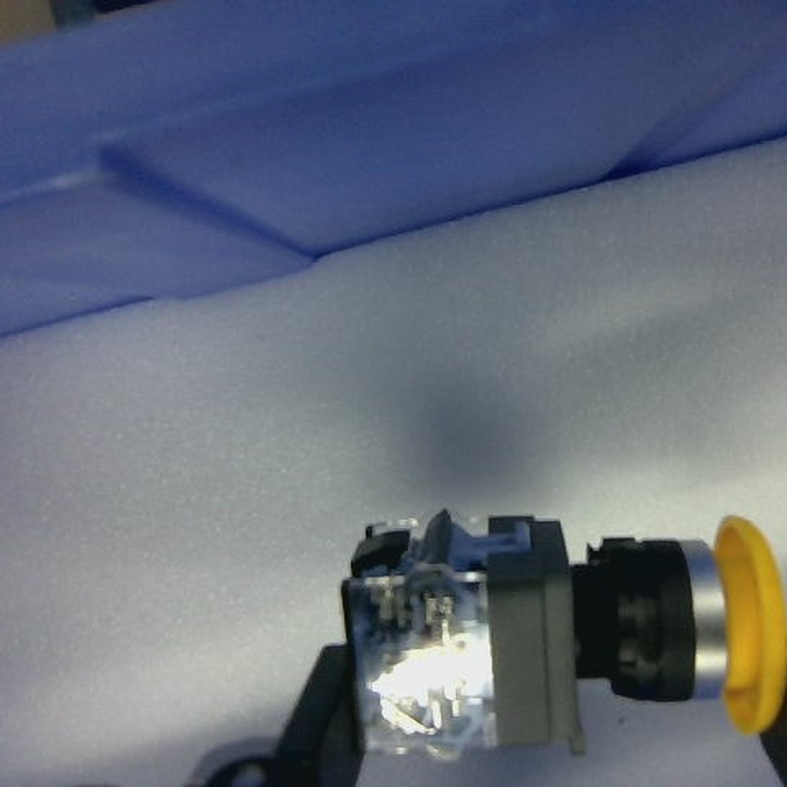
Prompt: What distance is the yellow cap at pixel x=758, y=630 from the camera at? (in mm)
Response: I'd estimate 118 mm.

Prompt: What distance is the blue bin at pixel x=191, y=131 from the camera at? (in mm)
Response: I'd estimate 75 mm.

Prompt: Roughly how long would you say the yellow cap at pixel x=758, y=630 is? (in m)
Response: Best guess, 0.034 m.

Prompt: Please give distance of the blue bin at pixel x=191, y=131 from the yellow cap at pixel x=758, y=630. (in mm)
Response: That's roughly 103 mm.

